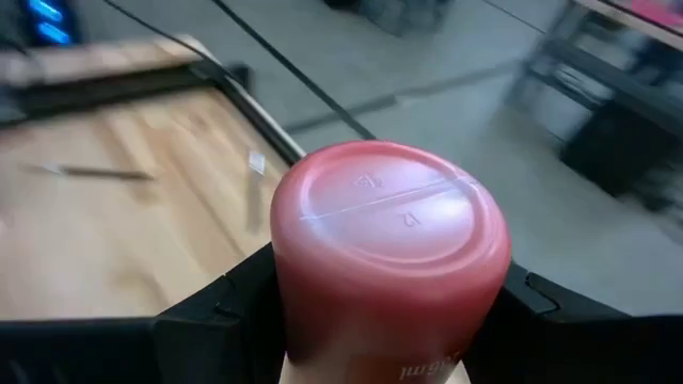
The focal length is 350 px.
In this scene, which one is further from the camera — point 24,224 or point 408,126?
point 408,126

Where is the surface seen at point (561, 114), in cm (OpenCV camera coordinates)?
(163.6, -54.6, 254.5)

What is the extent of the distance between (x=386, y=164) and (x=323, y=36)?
9.594 feet

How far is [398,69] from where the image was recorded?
104.43 inches

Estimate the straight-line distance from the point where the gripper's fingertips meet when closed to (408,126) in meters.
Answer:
2.145

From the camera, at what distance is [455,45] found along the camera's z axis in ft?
10.588

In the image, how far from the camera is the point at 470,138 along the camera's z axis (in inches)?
88.01

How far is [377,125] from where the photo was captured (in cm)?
210.6

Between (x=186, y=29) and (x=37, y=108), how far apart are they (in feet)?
7.285

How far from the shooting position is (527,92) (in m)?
2.642

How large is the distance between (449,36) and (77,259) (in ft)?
11.817

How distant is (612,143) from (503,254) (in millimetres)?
2522

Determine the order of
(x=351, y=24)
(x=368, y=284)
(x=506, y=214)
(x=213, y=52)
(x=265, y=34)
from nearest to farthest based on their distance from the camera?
1. (x=368, y=284)
2. (x=506, y=214)
3. (x=213, y=52)
4. (x=265, y=34)
5. (x=351, y=24)

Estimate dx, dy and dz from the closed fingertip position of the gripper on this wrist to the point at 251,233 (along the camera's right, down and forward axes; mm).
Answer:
(-124, 38, 331)

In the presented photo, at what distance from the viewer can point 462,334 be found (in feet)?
0.210

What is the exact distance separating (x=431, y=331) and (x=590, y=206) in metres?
2.459

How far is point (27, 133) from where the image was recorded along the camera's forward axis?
0.464 m

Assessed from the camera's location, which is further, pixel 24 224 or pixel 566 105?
pixel 566 105

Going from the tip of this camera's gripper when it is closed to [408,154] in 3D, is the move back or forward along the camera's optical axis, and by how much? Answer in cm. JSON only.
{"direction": "back", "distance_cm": 2.4}

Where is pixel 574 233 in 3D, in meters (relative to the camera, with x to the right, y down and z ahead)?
(1.259, 0.240, 1.850)

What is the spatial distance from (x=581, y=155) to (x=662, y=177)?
1.455 feet

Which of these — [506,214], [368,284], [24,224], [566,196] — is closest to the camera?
[368,284]

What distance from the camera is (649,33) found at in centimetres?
176.7

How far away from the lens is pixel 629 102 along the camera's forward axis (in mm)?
1900

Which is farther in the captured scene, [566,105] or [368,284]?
[566,105]

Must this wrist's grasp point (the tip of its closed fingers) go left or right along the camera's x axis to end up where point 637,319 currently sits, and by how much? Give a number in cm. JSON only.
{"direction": "right", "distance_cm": 2.5}

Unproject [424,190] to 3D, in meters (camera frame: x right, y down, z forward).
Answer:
(0.018, 0.000, 0.075)
